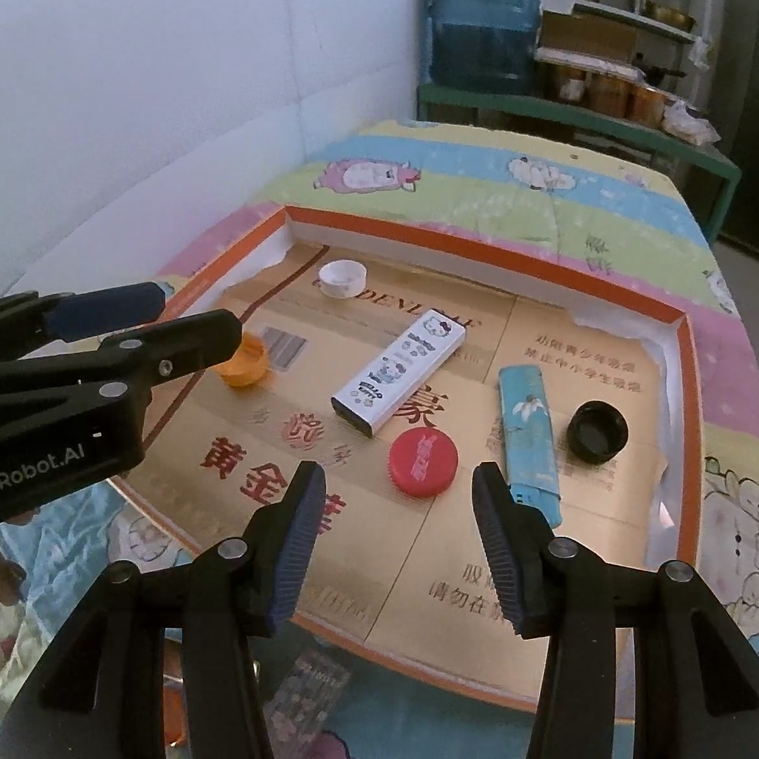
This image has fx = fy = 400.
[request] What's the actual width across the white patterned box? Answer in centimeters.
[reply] About 2.6 cm, judging by the image.
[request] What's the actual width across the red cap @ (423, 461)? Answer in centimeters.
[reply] About 3.0 cm, judging by the image.
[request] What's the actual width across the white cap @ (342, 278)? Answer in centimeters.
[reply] About 3.2 cm, judging by the image.
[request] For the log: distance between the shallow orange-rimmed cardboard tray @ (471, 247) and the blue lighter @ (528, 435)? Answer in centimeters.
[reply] Somewhere around 13.5 cm.
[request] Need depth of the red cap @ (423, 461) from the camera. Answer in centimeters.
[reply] Maybe 16.3 cm.
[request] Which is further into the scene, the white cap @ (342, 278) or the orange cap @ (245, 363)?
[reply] My answer is the white cap.
